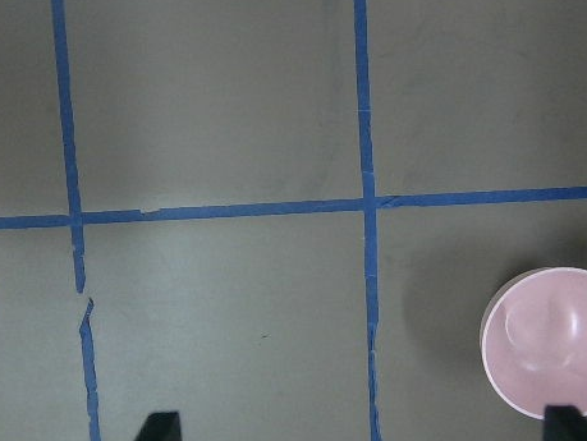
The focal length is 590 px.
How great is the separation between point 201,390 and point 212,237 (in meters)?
0.13

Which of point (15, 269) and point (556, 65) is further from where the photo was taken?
point (15, 269)

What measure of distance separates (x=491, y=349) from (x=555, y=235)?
0.11 metres

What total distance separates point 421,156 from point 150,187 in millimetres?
223

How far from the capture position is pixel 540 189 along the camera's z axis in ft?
1.57

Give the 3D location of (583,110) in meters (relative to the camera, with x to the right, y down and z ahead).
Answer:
(0.234, -0.089, 0.469)

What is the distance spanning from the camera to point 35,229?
1.638 ft

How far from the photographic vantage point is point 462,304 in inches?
19.48

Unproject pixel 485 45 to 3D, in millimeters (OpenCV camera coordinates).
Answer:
(153, -140, 465)

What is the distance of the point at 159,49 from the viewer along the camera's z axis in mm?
476

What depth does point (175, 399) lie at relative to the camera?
1.686ft

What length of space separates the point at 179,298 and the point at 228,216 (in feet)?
0.27

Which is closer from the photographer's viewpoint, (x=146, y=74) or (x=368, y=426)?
(x=146, y=74)

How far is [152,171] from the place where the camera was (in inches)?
19.27

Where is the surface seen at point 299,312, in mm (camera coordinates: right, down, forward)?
(5, 77, 500)

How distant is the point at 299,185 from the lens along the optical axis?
0.49 m

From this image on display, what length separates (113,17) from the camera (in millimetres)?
475

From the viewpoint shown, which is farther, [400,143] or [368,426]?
[368,426]

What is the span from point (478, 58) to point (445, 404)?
290mm

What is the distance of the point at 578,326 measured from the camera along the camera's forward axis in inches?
18.89

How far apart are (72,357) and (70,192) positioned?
0.14 m
